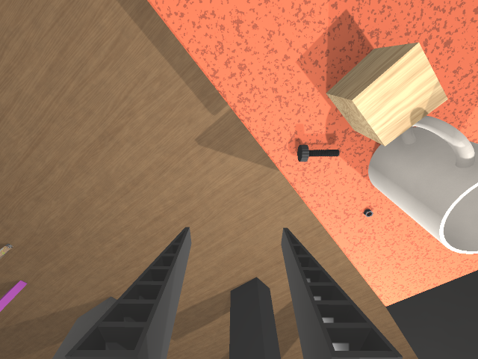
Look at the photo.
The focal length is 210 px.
Prompt: What is the full left/right, up/down, forward/back move of the jaws toward the point at column 452, row 170?
Response: Right: 17.2 centimetres, then up: 2.8 centimetres, then forward: 4.3 centimetres

Prompt: my fingertips and the nut: how far apart?
Response: Around 23.1 centimetres

Prompt: can u tell if the mug is left or right of gripper
Response: Right

Prompt: left/right distance from the fingertips to the block
Response: Right: 12.0 centimetres

Prompt: For alignment with the bolt, is a rightward move of the end effector required?
Response: Yes

Prompt: Measured only along the gripper's pointing direction, how far away from the fingertips is the block?
Response: Around 7.0 centimetres

